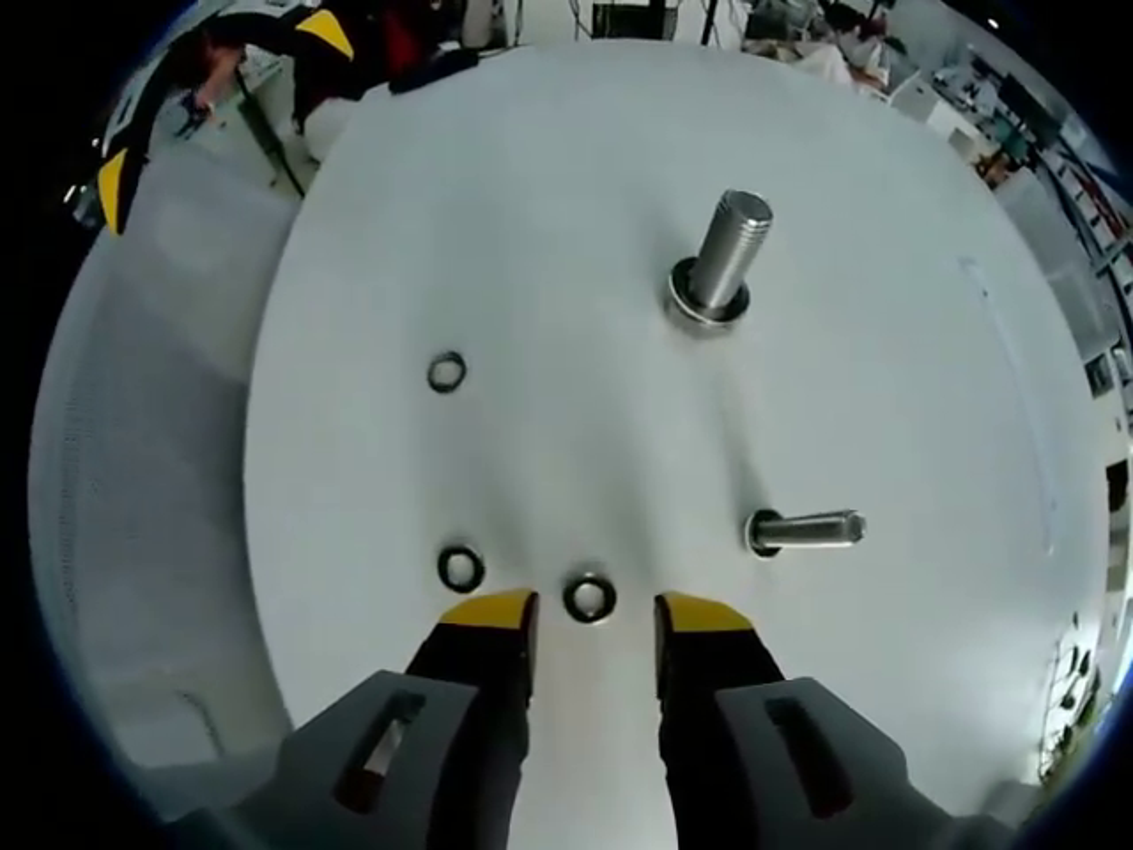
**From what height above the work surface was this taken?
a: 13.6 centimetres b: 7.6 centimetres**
a

